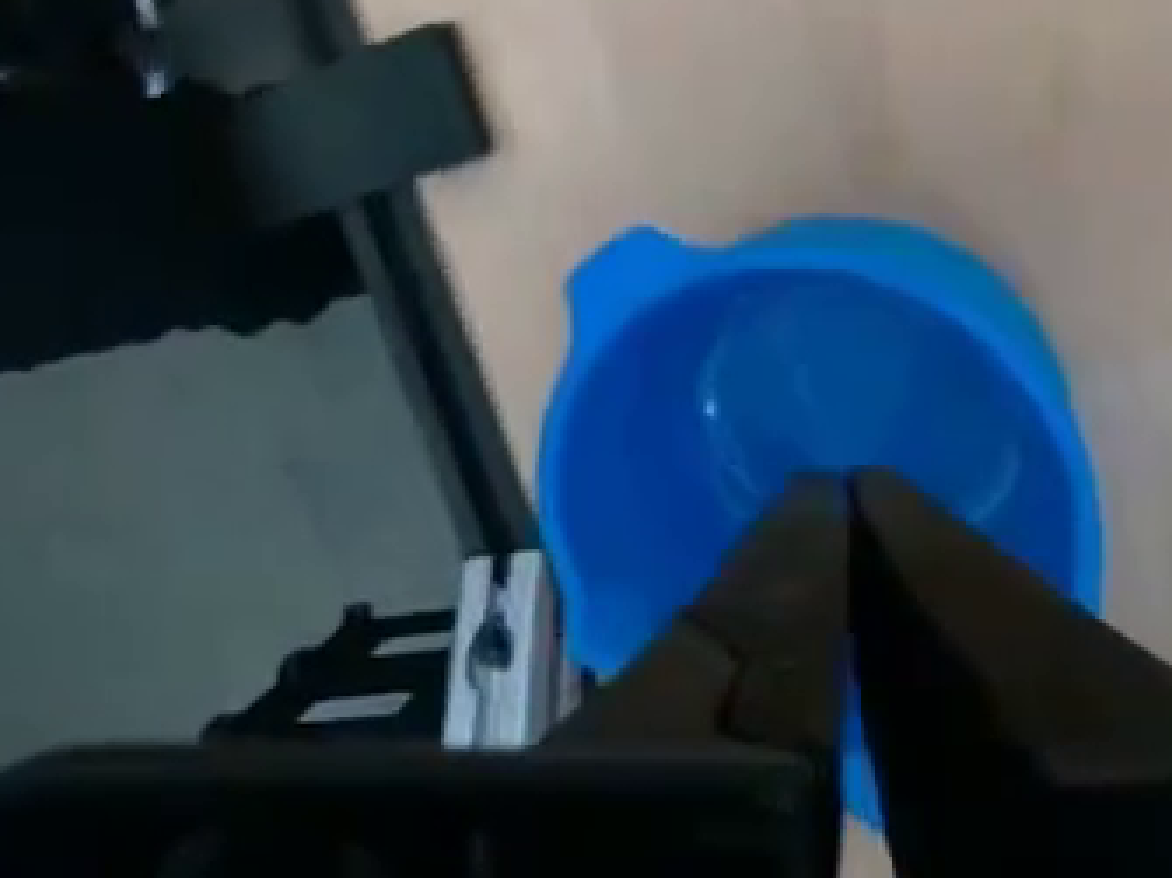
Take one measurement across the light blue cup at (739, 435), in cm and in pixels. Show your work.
Actual size ≈ 7.5 cm
Endpoints: (540, 464), (1066, 389)
Apparent size = √((1066 - 540)² + (464 - 389)²) = 531 px
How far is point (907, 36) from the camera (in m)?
0.181
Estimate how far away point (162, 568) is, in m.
1.313
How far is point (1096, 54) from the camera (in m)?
0.173
